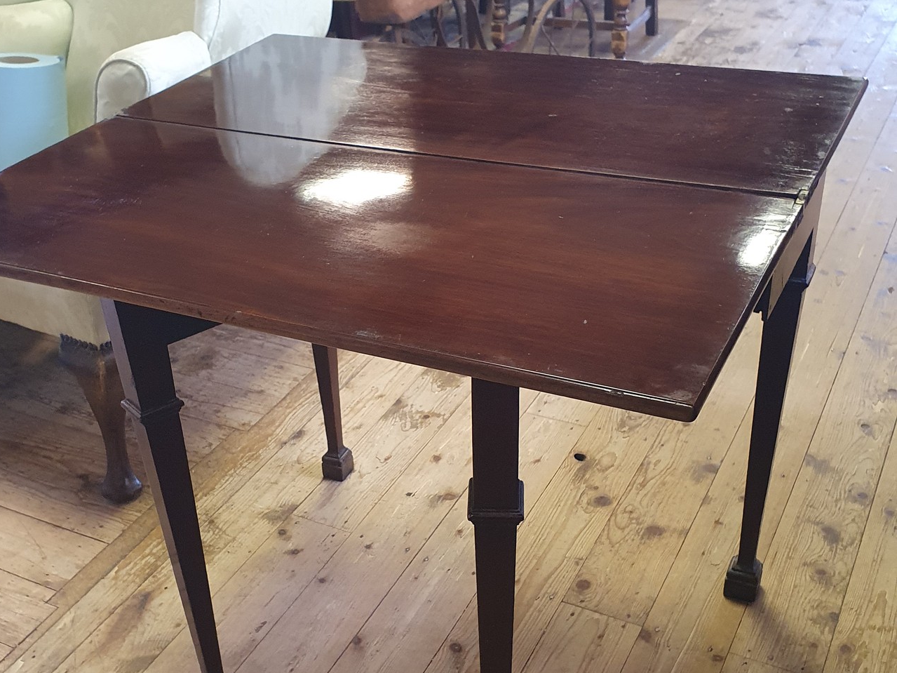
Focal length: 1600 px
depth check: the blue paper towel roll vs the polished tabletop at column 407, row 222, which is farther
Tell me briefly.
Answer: The more distant is the blue paper towel roll.
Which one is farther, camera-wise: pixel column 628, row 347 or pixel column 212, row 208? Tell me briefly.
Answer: Pixel column 212, row 208, it's more distant.
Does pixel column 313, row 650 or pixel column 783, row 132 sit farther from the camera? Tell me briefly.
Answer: Pixel column 313, row 650 is further.
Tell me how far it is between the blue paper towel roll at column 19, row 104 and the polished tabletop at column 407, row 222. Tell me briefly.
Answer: Around 0.92 metres, point to point.
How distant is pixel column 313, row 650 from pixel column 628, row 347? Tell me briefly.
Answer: approx 0.78 metres
